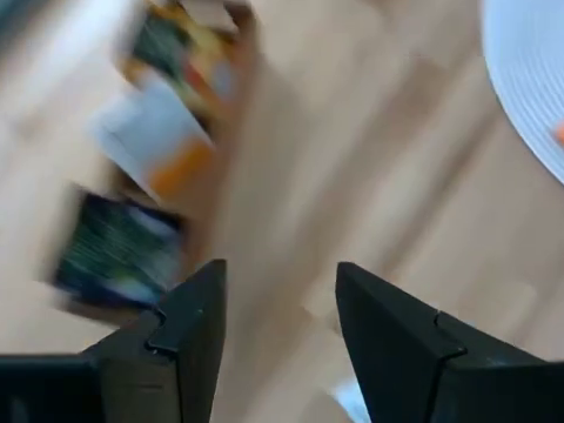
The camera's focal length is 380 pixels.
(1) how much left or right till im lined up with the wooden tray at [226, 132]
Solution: My estimate is 34 mm left.
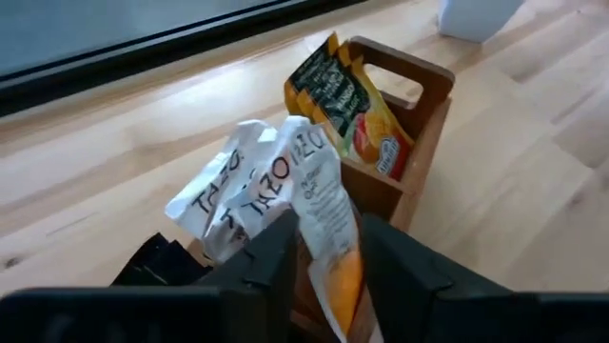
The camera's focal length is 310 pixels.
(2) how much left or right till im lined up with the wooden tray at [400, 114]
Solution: My estimate is 54 mm right.
